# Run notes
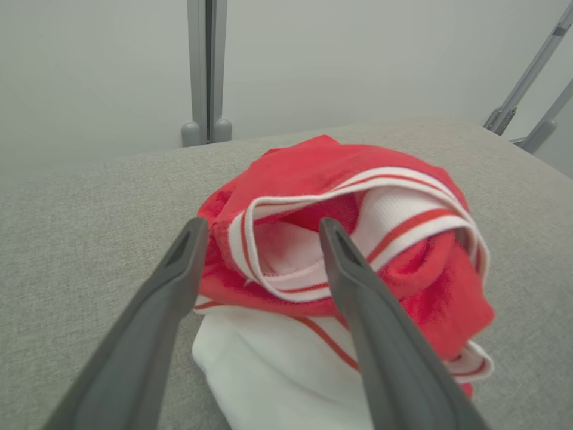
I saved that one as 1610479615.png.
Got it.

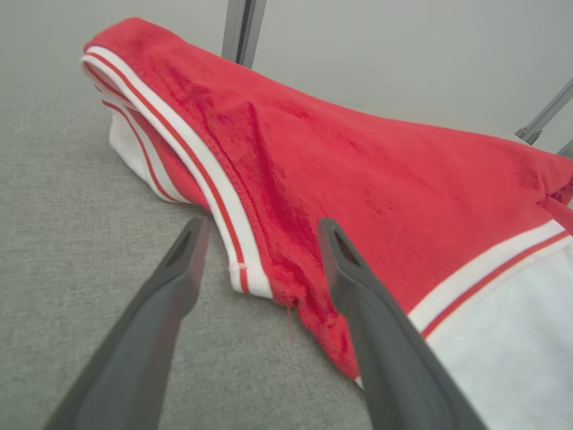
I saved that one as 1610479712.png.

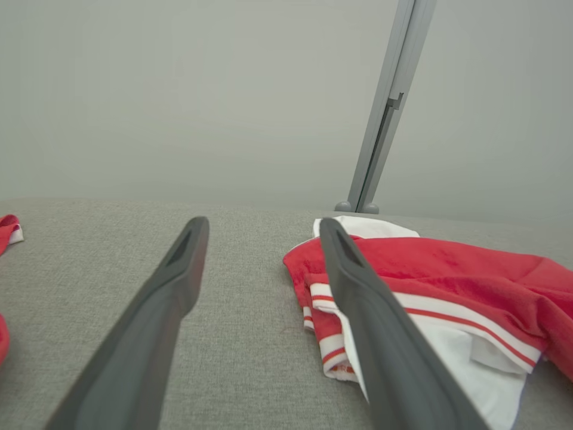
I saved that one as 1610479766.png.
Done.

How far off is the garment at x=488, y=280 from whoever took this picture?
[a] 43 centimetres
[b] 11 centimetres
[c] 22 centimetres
c
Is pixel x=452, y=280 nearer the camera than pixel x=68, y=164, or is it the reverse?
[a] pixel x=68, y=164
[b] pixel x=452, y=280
b
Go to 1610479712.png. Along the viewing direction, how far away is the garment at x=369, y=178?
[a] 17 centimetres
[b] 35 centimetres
a
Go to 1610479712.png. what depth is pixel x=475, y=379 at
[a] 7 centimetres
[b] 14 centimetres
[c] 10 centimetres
b
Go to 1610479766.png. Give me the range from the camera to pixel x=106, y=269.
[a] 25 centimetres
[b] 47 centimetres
a
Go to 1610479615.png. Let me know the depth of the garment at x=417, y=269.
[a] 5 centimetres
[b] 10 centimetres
b
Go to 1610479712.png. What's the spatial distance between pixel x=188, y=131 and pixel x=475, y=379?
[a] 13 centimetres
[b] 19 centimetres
b
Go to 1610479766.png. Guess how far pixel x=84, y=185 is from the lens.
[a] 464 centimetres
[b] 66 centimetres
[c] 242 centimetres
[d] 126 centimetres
b
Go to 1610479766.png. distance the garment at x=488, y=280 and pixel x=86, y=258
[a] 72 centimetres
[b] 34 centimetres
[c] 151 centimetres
b
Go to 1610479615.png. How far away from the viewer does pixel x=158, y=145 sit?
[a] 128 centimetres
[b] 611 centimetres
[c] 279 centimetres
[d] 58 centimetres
d
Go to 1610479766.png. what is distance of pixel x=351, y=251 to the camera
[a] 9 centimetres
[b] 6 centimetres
a
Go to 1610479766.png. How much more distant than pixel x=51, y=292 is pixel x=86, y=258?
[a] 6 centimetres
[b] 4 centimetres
b
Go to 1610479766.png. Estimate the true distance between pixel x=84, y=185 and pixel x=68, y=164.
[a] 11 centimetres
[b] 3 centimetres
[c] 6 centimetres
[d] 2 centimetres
c
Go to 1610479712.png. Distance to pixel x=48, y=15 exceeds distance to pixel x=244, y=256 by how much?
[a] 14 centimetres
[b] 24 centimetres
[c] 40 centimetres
b
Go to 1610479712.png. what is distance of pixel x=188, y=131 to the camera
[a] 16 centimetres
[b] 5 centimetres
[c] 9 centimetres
a
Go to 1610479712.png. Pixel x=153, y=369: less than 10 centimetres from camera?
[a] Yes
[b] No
a
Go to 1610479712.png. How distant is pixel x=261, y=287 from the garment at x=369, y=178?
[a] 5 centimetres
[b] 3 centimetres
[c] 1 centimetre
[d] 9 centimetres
d
